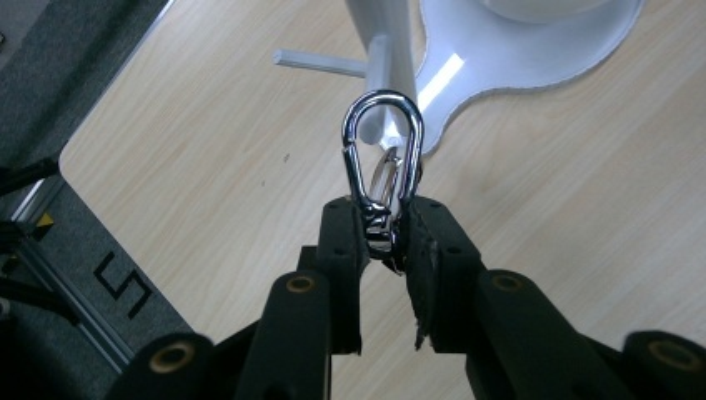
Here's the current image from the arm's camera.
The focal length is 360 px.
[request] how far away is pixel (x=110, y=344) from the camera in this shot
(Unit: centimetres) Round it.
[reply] 111
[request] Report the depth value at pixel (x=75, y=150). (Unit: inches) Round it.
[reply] 15
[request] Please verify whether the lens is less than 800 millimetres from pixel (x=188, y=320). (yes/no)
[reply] Yes.
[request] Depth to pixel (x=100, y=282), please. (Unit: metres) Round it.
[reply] 1.12
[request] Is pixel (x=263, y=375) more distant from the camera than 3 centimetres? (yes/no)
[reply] Yes.
